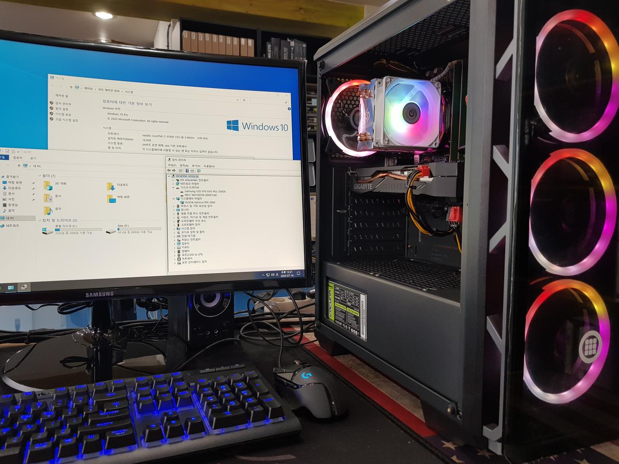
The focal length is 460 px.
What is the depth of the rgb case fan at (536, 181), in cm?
44.1
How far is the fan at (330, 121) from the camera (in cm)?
73.9
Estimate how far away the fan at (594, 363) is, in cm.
45.1
